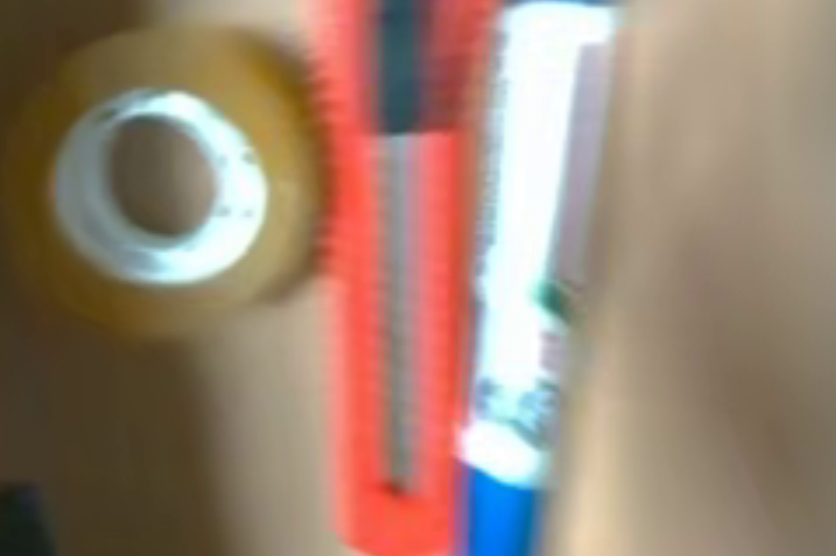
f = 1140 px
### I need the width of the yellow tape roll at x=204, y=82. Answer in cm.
5.9 cm

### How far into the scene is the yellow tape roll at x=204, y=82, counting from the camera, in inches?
8.8 in

